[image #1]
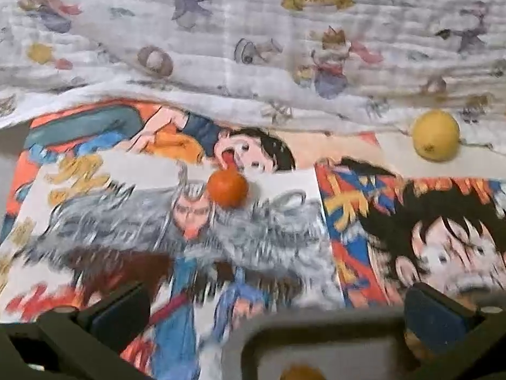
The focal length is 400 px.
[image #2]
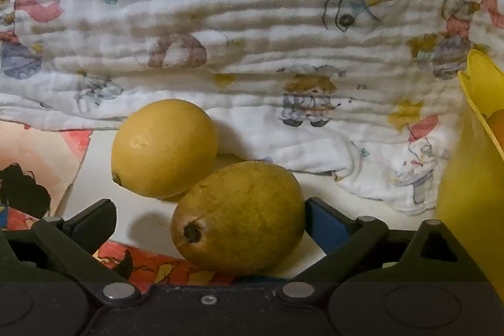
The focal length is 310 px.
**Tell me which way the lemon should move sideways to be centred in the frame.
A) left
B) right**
B

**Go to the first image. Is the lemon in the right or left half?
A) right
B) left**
A

